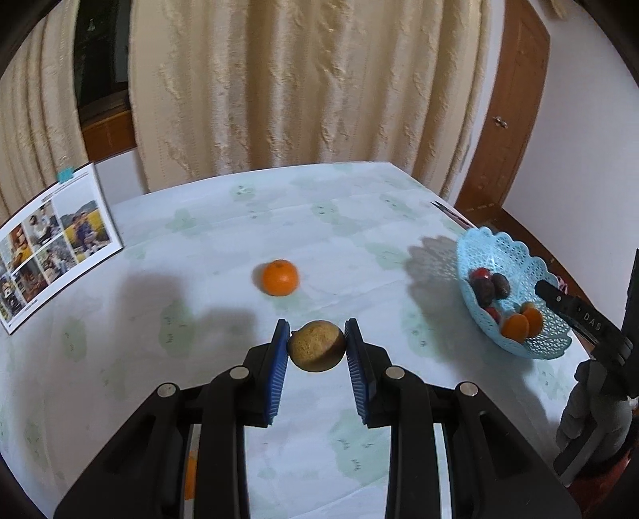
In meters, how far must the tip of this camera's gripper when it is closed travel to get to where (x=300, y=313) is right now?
0.115

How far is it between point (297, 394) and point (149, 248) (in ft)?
0.907

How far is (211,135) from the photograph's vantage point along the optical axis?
18.62 inches

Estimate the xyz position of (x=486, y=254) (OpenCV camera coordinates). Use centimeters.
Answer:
(25.3, -1.2, 30.3)

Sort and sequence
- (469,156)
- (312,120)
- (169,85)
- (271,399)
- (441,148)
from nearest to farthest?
(271,399) → (169,85) → (312,120) → (441,148) → (469,156)

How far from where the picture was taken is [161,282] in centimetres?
25.0

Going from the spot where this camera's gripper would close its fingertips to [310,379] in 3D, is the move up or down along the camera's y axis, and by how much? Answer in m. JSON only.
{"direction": "down", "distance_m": 0.065}

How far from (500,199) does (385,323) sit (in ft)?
7.818

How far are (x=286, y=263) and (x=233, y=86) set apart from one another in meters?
0.545

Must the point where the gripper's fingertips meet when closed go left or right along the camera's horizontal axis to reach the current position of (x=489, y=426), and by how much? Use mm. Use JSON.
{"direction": "right", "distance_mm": 49}

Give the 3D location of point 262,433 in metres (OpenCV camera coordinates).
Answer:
(-0.043, 0.135, 0.156)

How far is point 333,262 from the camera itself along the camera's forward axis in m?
0.299

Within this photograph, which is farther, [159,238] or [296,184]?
[296,184]

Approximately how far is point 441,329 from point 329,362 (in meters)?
0.191

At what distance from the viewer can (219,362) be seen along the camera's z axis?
19.6 centimetres

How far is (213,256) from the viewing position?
28.8 cm

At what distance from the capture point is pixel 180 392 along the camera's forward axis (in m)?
0.062

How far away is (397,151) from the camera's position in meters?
0.808

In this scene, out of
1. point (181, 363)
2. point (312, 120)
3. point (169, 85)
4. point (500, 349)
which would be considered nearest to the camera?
point (181, 363)

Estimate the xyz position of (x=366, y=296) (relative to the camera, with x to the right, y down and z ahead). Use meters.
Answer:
(0.055, 0.037, 0.266)

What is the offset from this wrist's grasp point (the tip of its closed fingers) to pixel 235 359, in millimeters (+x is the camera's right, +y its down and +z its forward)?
(-73, 53, 70)

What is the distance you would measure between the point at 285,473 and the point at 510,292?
0.338m

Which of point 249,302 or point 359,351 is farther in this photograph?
point 249,302

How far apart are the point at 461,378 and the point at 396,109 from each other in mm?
798

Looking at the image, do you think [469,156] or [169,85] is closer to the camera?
[169,85]

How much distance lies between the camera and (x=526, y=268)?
0.280 m

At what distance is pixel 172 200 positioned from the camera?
0.354m
